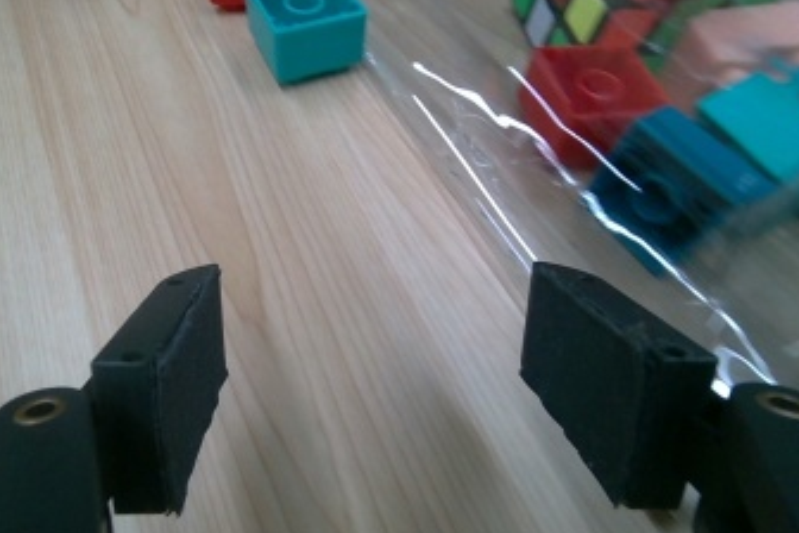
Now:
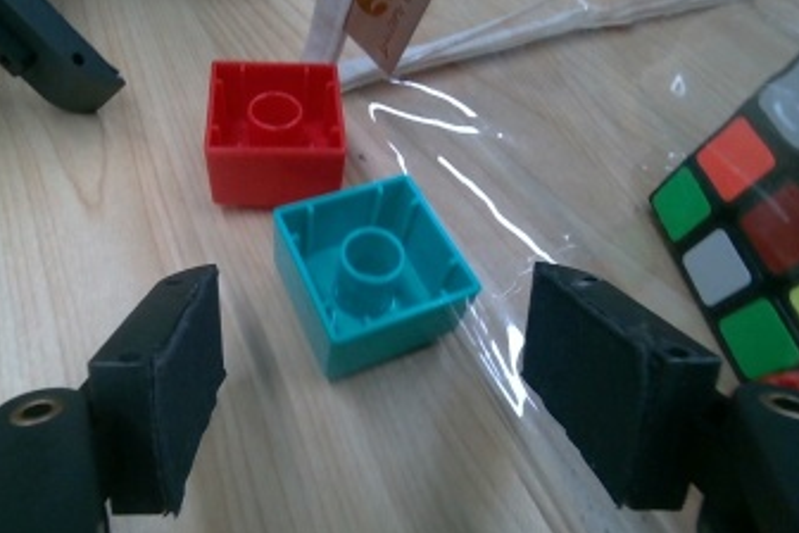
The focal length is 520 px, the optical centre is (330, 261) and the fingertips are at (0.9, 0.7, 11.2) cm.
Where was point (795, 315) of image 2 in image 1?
[569, 28]
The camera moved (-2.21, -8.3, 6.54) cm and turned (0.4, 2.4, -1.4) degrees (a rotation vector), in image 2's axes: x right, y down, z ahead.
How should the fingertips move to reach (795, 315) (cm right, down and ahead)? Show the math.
In image 1: (569, 28)
Lens distortion: small
With the camera's turn undone = (569, 28) rotated by (-0.4, -2.4, 1.4) degrees = (548, 42)
Shift in y = 42 - 315 = -273 px
Pixels from centre = 42 - 261 = -219 px
Depth = (focal length · move down - pixels from centre · move ahead) / shift = (520 · (-8.3) - (-219) · 6.54) / (-273) = (-4316 - (-1432.26)) / (-273) = -2883.74 / (-273) = 10.6 cm
Right of the camera = (x - centre x) · depth / focal length = (795 - 330) · 10.6 / 520 = 9.5 cm
Down from the camera = (y - centre y) · depth / focal length = (315 - 261) · 10.6 / 520 = 1.1 cm
From the fingertips = (right, down, depth) - fingertips = (9.5, 1.1, 10.6) - (0.9, 0.7, 11.2) = (8.6, 0.4, -0.6) cm
Between the fingers? no
